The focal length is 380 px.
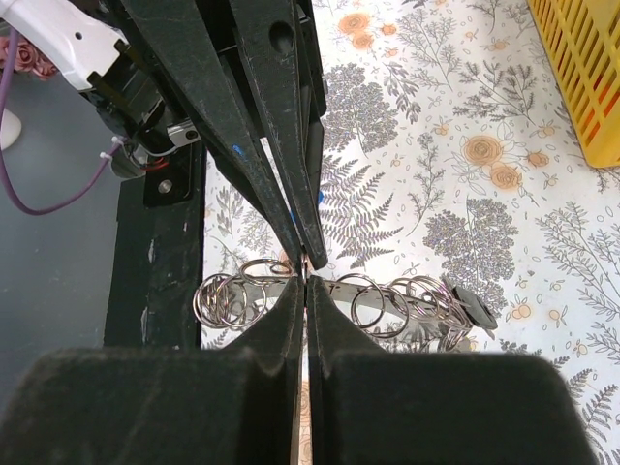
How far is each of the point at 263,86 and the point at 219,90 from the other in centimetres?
1.4

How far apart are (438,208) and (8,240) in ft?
1.959

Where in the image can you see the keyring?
(305, 265)

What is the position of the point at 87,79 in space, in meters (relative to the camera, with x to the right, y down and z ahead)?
(-0.228, -0.160, 0.385)

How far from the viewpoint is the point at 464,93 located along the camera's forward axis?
453 mm

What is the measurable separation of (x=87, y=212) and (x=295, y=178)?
503 mm

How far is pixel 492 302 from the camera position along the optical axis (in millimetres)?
354

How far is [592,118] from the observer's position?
350 millimetres

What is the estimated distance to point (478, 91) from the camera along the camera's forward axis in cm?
44.9

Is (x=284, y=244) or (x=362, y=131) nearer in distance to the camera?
(x=284, y=244)

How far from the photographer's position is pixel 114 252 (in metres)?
0.489

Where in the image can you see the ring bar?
[387, 301]

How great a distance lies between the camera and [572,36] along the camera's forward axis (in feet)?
1.183

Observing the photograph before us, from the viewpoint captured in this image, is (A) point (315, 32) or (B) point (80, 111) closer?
(A) point (315, 32)

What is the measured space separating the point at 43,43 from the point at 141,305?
0.942ft

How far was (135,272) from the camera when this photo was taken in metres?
0.469

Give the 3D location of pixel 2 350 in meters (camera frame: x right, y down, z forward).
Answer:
(-0.389, 0.143, 0.475)

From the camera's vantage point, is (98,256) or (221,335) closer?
(221,335)

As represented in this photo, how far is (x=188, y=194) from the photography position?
1.618 feet
